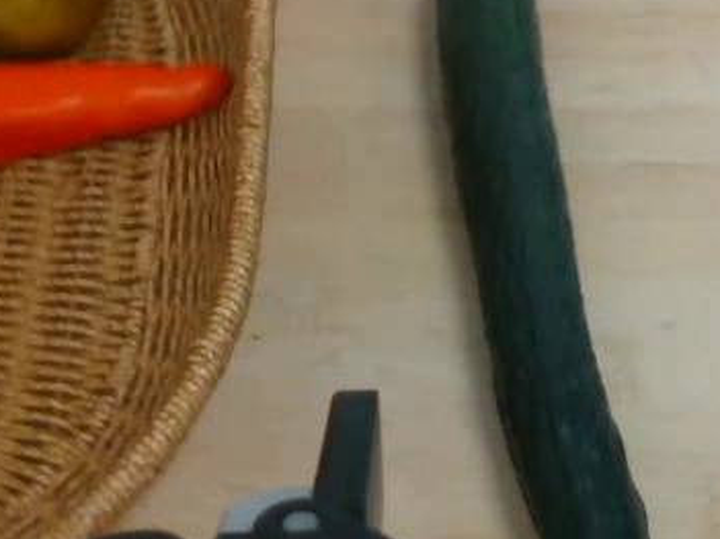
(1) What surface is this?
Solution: A light wood-look surface
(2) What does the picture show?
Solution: A long dark-green cucumber lies beside a wicker basket holding an orange-red, carrot-like item and a partly visible yellowish round item, with part of a gripper at the bottom edge.
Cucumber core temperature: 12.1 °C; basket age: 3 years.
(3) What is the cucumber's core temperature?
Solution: 12.1 °C
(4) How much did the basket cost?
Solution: I can't tell the basket's price from the photo.
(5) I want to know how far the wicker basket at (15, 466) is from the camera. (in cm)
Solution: 40.5
